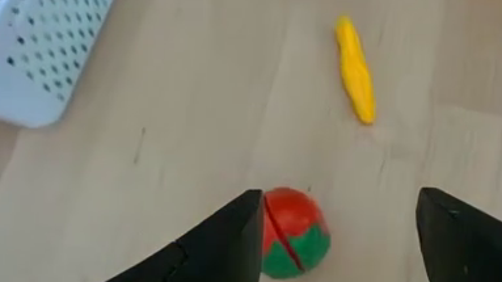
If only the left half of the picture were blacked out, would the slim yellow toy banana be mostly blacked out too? No
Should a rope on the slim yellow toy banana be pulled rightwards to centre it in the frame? No
